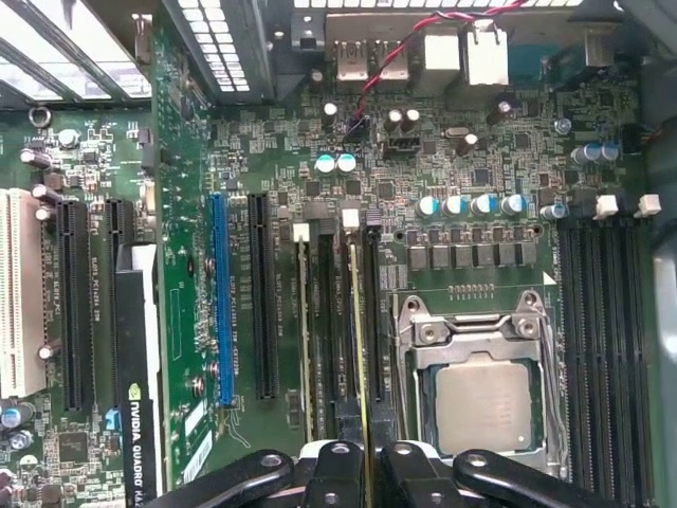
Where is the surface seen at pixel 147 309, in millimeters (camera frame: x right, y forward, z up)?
(-54, 119, -14)

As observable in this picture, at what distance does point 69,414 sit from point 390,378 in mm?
145

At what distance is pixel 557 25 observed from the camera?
17.2 cm

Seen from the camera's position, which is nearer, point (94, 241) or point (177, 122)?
point (177, 122)

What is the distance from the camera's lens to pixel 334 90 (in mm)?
193

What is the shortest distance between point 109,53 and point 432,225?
146mm

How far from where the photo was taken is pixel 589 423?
197mm

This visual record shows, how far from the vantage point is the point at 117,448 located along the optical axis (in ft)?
0.61

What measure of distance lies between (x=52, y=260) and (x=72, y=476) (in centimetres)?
9.6

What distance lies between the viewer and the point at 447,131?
0.642 feet

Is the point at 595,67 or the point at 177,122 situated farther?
the point at 595,67

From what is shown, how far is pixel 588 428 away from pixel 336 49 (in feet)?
0.68

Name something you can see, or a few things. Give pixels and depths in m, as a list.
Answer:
- processor socket (481, 396): 0.188 m

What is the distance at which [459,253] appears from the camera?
7.52 inches

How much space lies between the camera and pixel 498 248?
193mm

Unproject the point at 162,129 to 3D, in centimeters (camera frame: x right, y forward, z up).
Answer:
(-5.1, 12.2, 3.8)

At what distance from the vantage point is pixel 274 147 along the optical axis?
0.19 meters

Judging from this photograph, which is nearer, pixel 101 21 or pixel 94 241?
pixel 101 21
